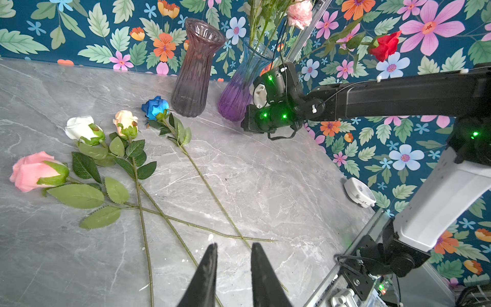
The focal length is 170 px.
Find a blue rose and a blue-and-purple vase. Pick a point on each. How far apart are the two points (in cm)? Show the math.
Blue rose: at (155, 106), depth ≈ 41.4 cm
Blue-and-purple vase: at (236, 98), depth ≈ 55.5 cm
Offset in the image plane ≈ 20.7 cm
Depth offset = 55.5 - 41.4 = 14.1 cm
Total distance = √(offset in the image plane² + depth offset²) = √(20.7² + 14.1²) = 25.0 cm
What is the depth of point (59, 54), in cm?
44.7
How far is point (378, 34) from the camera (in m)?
0.61
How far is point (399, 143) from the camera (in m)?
0.61
